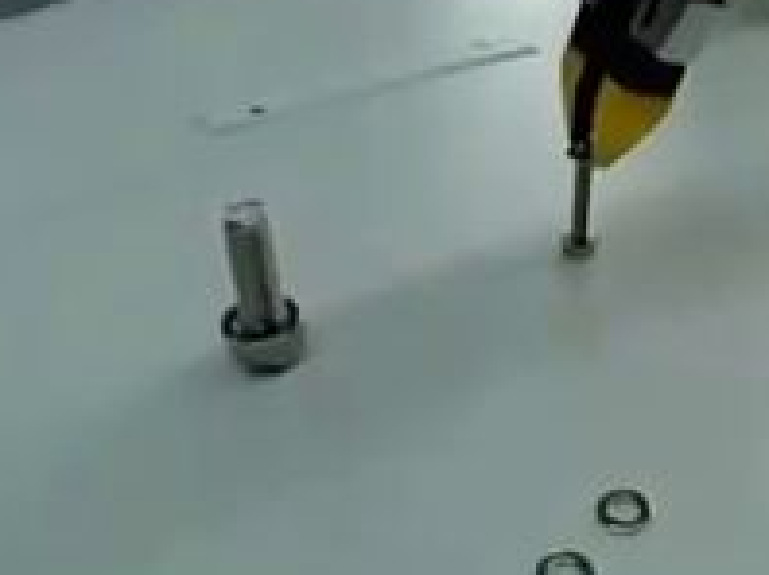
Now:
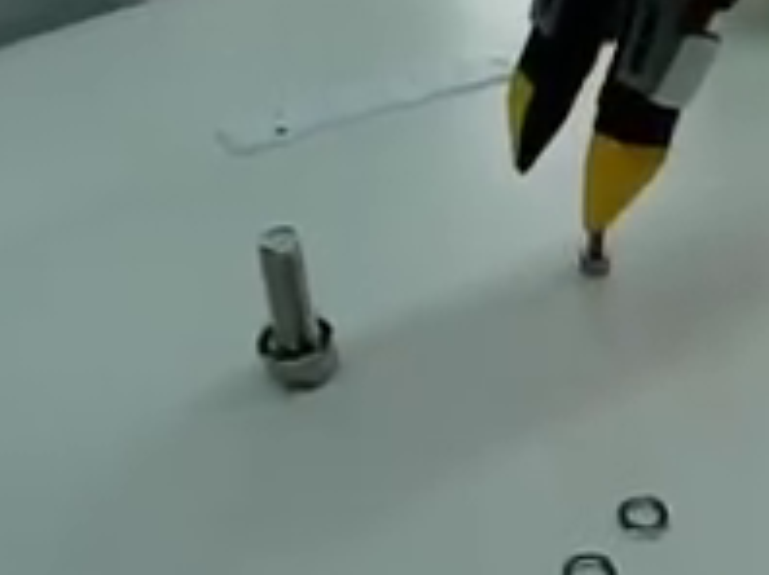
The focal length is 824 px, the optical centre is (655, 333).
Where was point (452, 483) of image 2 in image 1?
[425, 472]
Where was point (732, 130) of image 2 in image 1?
[722, 116]
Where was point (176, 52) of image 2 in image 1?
[157, 33]
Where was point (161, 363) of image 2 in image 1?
[127, 345]
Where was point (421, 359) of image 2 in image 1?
[395, 343]
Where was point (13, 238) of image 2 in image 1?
out of view
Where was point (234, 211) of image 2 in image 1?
[201, 187]
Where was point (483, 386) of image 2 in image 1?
[459, 371]
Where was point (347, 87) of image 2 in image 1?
[328, 68]
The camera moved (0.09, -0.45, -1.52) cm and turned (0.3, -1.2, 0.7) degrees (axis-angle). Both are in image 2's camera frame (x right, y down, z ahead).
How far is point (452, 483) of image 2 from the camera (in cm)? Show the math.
In image 1: (425, 472)
Lens distortion: too large to triangulate
Depth ~ 29.6 cm
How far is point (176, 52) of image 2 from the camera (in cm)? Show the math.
In image 1: (157, 33)
Lens distortion: too large to triangulate
Depth ~ 71.1 cm
